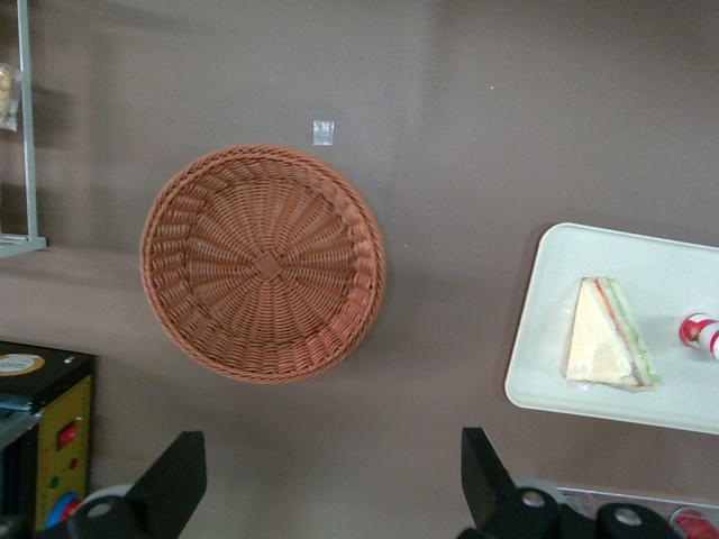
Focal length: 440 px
sideways move to the small pale tag at x=324, y=131 (mm; positive means right): -34
tool-frame planar TCP move to the basket at x=264, y=264 (mm; use signs: + is right and up): -113, 0
Aim at the small pale tag at x=324, y=131 image vertical direction: up
the small pale tag at x=324, y=131 offset from the jaw tips along pointing direction (mm): 415
